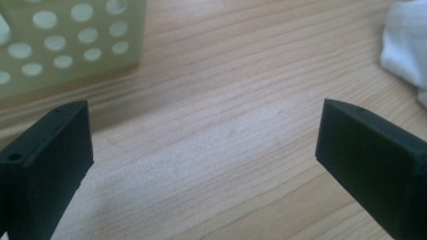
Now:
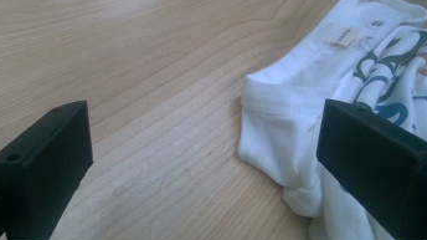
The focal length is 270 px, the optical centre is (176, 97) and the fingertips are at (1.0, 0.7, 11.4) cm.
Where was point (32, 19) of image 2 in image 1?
out of view
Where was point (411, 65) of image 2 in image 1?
out of view
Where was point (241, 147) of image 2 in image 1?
[383, 55]
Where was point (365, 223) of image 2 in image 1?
out of view
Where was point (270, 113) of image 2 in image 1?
[423, 26]
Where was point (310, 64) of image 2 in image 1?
out of view
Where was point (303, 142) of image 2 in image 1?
out of view
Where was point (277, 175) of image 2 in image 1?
[418, 78]
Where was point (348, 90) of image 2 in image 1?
out of view
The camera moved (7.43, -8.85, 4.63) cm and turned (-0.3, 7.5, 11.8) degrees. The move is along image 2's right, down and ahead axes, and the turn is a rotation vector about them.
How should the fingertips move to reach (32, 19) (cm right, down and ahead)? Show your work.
In image 1: out of view, so can't triangulate
Depth ≈ 20.2 cm
Right of the camera = (x - centre x) * depth / focal length = (32 - 176) * 20.2 / 270 = -10.8 cm
Down from the camera = (y - centre y) * depth / focal length = (19 - 97) * 20.2 / 270 = -5.8 cm
From the fingertips = (right, down, depth) - fingertips = (-10.8, -5.8, 20.2) - (1.0, 0.7, 11.4) = (-11.8, -6.5, 8.8) cm
Between the fingers? no
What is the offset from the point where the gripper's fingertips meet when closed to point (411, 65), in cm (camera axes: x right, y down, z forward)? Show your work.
In image 1: out of view, so can't triangulate
Depth ≈ 15.5 cm
Right of the camera = (x - centre x) * depth / focal length = (411 - 176) * 15.5 / 270 = 13.5 cm
Down from the camera = (y - centre y) * depth / focal length = (65 - 97) * 15.5 / 270 = -1.8 cm
From the fingertips = (right, down, depth) - fingertips = (13.5, -1.8, 15.5) - (1.0, 0.7, 11.4) = (12.5, -2.5, 4.1) cm
Between the fingers? no
